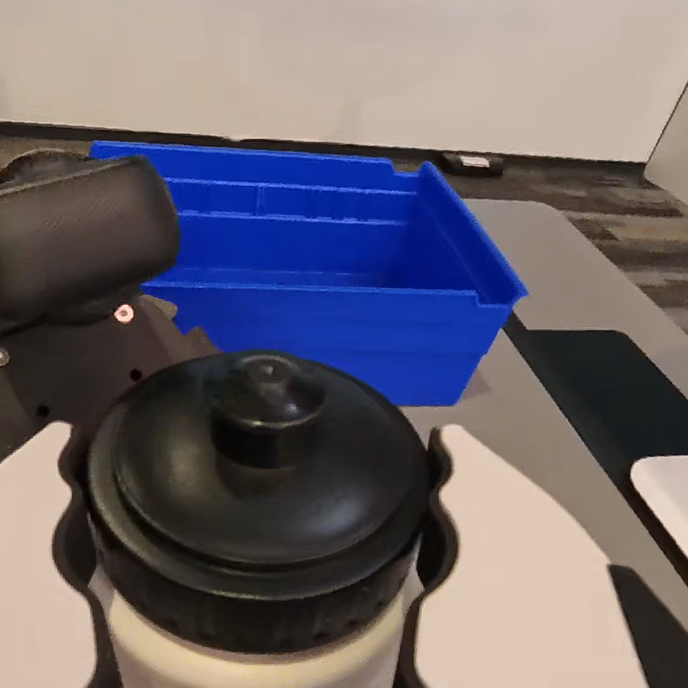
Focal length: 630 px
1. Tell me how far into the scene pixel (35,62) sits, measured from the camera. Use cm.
255.7 cm.
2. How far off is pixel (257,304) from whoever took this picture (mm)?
381 mm.
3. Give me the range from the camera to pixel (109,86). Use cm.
267.5 cm.
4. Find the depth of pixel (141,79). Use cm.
270.2 cm.
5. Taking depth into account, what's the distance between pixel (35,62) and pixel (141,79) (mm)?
404 mm.
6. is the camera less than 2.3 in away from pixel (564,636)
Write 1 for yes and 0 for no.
0
